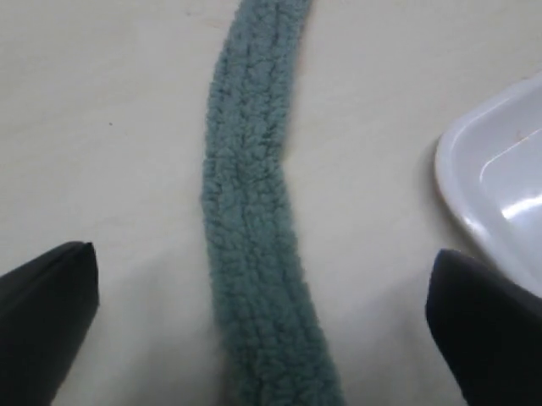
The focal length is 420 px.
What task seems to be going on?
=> The gripper seems to be getting ready to pick up a strip of soft, blue-green fabric.
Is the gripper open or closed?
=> It's open.
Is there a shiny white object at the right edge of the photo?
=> Yes, there is.
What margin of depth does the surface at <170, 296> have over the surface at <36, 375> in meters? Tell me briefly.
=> It's 0.067 meters farther away.
